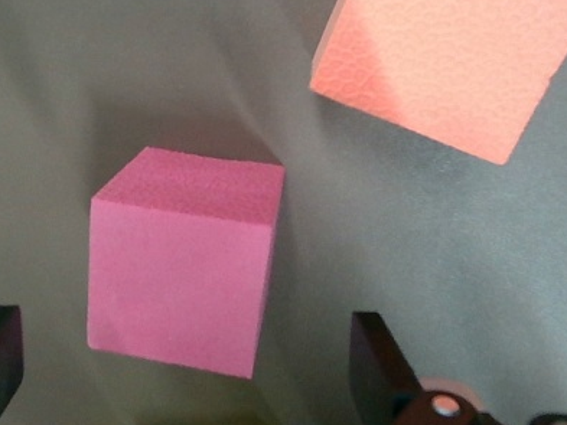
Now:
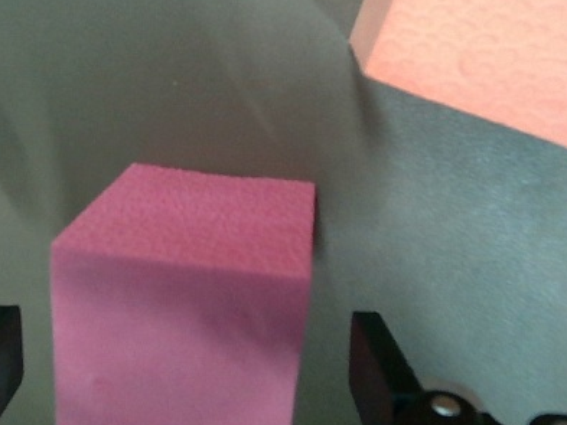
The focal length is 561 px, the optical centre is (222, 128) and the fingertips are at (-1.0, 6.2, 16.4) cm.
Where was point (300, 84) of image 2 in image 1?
[276, 93]
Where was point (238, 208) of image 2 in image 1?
[225, 180]
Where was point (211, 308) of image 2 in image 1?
[203, 248]
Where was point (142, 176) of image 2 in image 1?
[154, 156]
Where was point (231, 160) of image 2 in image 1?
[222, 147]
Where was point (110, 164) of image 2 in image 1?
[129, 147]
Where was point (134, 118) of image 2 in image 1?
[150, 113]
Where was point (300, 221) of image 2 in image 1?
[270, 191]
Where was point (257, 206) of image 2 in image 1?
[239, 180]
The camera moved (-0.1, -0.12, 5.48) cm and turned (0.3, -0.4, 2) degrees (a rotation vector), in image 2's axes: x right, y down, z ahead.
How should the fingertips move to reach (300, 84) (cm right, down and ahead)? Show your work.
In image 1: (276, 93)
Lens distortion: small
Without the rotation = (276, 93) rotated by (-0.3, 0.4, -2) degrees = (279, 94)
Disparity in x = 279 - 300 = -21 px
Pixels from centre = 279 - 222 = 57 px
Depth = (focal length × move right - pixels from centre × move ahead) / disparity = (561 × (-0.1) - 57 × 5.48) / (-21) = (-56.1 - 312.36) / (-21) = -368.46 / (-21) = 17.5 cm
Right of the camera = (x - centre x) × depth / focal length = (300 - 222) × 17.5 / 561 = 2.4 cm
Down from the camera = (y - centre y) × depth / focal length = (84 - 128) × 17.5 / 561 = -1.4 cm
Offset = (right, down, depth) - fingertips = (2.4, -1.4, 17.5) - (-1.0, 6.2, 16.4) = (3.4, -7.6, 1.1) cm
Is that point where the fingertips would close? no
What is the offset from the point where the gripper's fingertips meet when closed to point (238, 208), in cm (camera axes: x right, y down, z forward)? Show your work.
In image 1: (225, 180)
Lens distortion: small
Without the rotation = (225, 180) rotated by (-0.3, 0.4, -2) degrees = (231, 183)
Disparity in y = 183 - 208 = -25 px
Pixels from centre = 183 - 128 = 55 px
Depth = (focal length × move down - pixels from centre × move ahead) / disparity = (561 × (-0.12) - 55 × 5.48) / (-25) = (-67.32 - 301.4) / (-25) = -368.72 / (-25) = 14.7 cm
Right of the camera = (x - centre x) × depth / focal length = (238 - 222) × 14.7 / 561 = 0.4 cm
Down from the camera = (y - centre y) × depth / focal length = (208 - 128) × 14.7 / 561 = 2.1 cm
Offset = (right, down, depth) - fingertips = (0.4, 2.1, 14.7) - (-1.0, 6.2, 16.4) = (1.4, -4.1, -1.7) cm
Is that point where the fingertips would close? no
